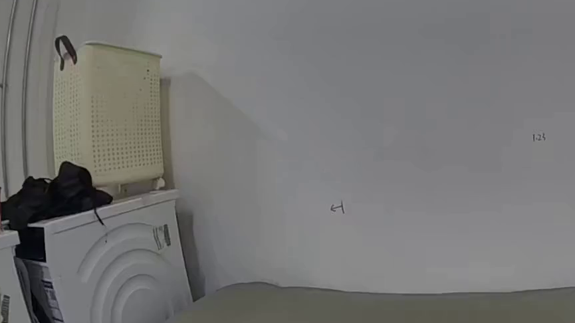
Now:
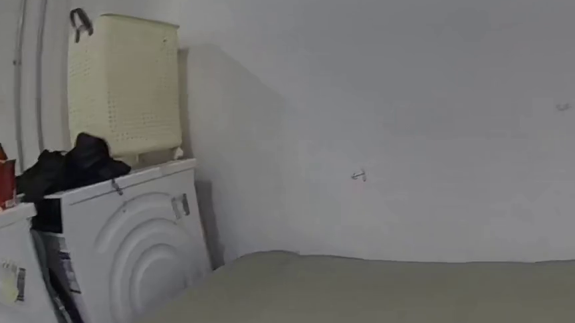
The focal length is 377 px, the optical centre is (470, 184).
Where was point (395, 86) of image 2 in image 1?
[372, 119]
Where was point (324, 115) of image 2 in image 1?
[302, 147]
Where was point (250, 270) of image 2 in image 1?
[231, 301]
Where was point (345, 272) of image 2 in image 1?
[325, 305]
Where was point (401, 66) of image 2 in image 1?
[378, 99]
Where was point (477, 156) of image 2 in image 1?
[454, 188]
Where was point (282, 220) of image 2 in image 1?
[263, 251]
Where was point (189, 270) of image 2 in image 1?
[170, 301]
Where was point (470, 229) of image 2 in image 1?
[448, 260]
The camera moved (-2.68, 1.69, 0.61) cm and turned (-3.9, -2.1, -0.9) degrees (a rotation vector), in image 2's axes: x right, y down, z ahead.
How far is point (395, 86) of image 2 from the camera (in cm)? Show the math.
In image 1: (372, 119)
Lens distortion: small
Without the rotation = (372, 119) rotated by (3.9, 2.1, 0.9) degrees = (387, 91)
Parallax in x = 387 - 395 = -8 px, too small to triangulate
Depth by eye ≈ 110.6 cm
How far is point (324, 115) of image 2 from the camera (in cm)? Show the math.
In image 1: (302, 147)
Lens distortion: too large to triangulate
Depth by eye ≈ 113.5 cm
